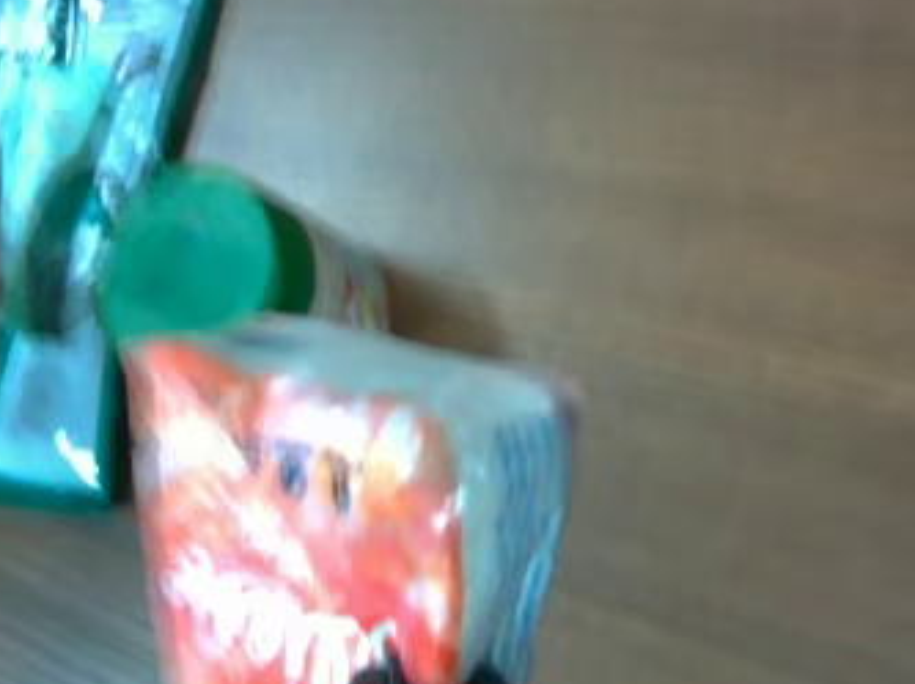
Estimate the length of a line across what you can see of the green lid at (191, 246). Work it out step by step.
Physical size ≈ 6.2 cm
Endpoints: (107, 259), (303, 231)
Size in the image = √((303 - 107)² + (259 - 231)²) = 198 px
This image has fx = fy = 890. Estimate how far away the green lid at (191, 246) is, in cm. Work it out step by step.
Depth = focal length × physical size / size in the image = 890 × 6.2 / 198 = 27.9 cm
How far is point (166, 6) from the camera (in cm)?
36.8
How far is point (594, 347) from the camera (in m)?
0.295
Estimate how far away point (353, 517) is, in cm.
9.6
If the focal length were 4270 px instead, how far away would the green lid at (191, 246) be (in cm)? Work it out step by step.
Depth = focal length × physical size / size in the image = 4270 × 6.2 / 198 = 133.7 cm
